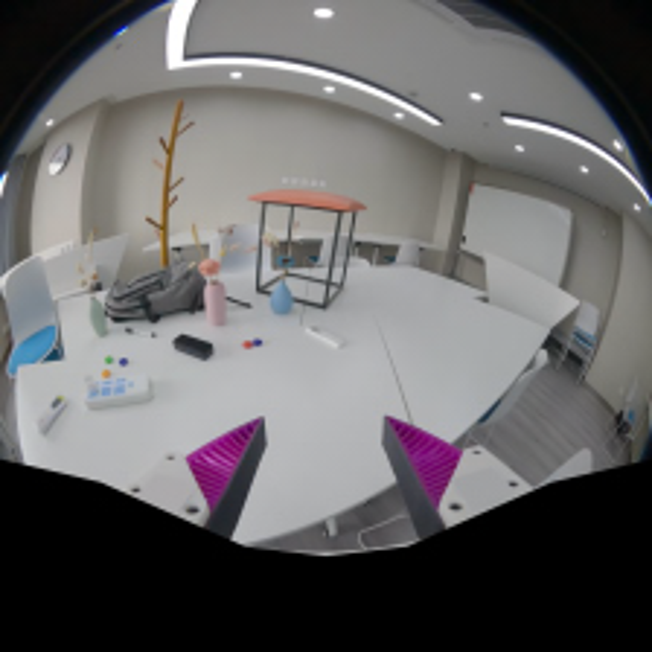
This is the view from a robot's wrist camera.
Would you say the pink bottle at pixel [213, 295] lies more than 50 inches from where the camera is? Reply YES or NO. NO.
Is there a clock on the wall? Yes, a round clock hangs on the wall at the left.
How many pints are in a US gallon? There are eight pints in a US gallon.
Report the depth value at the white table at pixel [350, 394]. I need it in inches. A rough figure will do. 25 inches.
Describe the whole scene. This is a fisheye view of a bright room with pale walls, a whiteboard and curved strip lights on the ceiling. A large white table holds a grey backpack, several vases, some small colourful round items and a black-framed stand with an orange-red top. White chairs and more white tables stand around it, and two gripper fingers reach in from the bottom.
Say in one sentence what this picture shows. A gripper with two magenta-lined fingers faces a white table in a meeting room, with vases, a backpack and other small items on it.
